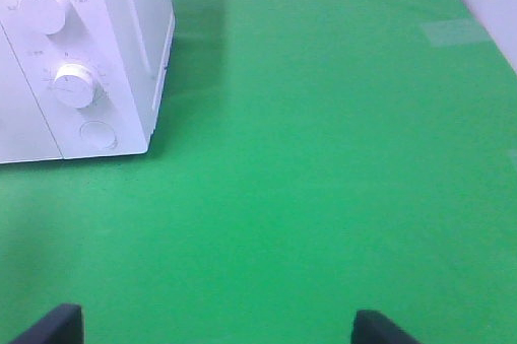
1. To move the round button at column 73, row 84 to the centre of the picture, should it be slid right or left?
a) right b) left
a) right
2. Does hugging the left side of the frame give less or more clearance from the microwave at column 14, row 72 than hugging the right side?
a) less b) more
a) less
